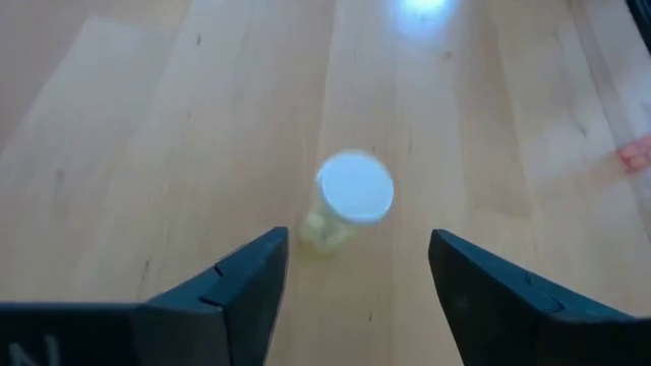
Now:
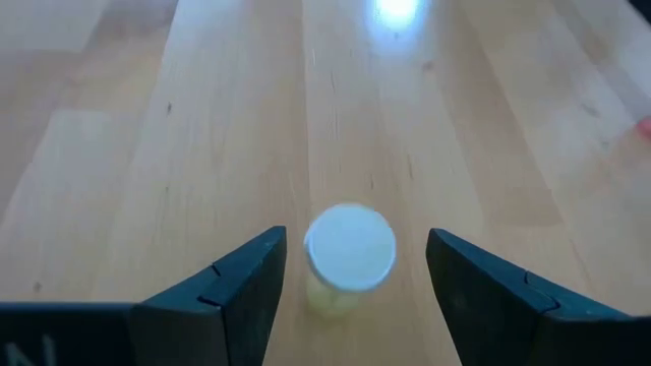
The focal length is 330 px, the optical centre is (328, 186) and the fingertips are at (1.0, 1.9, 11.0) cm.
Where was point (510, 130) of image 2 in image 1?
[506, 132]
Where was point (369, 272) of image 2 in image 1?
[368, 210]
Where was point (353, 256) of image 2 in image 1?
[357, 194]
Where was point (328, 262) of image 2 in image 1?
[336, 195]
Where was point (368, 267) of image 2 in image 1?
[368, 206]
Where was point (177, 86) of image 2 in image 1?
[208, 20]
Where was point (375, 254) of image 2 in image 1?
[377, 195]
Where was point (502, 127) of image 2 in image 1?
[501, 128]
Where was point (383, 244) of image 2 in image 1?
[383, 190]
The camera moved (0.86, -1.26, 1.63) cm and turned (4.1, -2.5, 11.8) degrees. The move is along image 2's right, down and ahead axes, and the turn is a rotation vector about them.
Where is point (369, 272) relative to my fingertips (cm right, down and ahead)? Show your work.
In image 1: (368, 210)
Lens distortion: small
Corrected for the turn = (368, 210) rotated by (-4.1, 2.5, -11.8) degrees = (390, 224)
Shift in y = 224 - 272 = -48 px
Pixels from centre = 224 - 186 = 38 px
Depth = (focal length × move down - pixels from centre × move ahead) / shift = (330 × (-1.26) - 38 × 1.63) / (-48) = (-415.8 - 61.94) / (-48) = -477.74 / (-48) = 10.0 cm
Right of the camera = (x - centre x) × depth / focal length = (369 - 328) × 10.0 / 330 = 1.2 cm
Down from the camera = (y - centre y) × depth / focal length = (272 - 186) × 10.0 / 330 = 2.6 cm
Offset = (right, down, depth) - fingertips = (1.2, 2.6, 10.0) - (1.0, 1.9, 11.0) = (0.2, 0.7, -1.0) cm
Between the fingers? yes
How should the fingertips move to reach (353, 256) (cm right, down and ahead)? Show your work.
In image 1: (357, 194)
Lens distortion: small
Corrected for the turn = (357, 194) rotated by (-4.1, 2.5, -11.8) degrees = (375, 210)
Shift in y = 210 - 256 = -46 px
Pixels from centre = 210 - 186 = 24 px
Depth = (focal length × move down - pixels from centre × move ahead) / shift = (330 × (-1.26) - 24 × 1.63) / (-46) = (-415.8 - 39.12) / (-46) = -454.92 / (-46) = 9.9 cm
Right of the camera = (x - centre x) × depth / focal length = (353 - 328) × 9.9 / 330 = 0.8 cm
Down from the camera = (y - centre y) × depth / focal length = (256 - 186) × 9.9 / 330 = 2.1 cm
Offset = (right, down, depth) - fingertips = (0.8, 2.1, 9.9) - (1.0, 1.9, 11.0) = (-0.2, 0.2, -1.1) cm
Between the fingers? yes
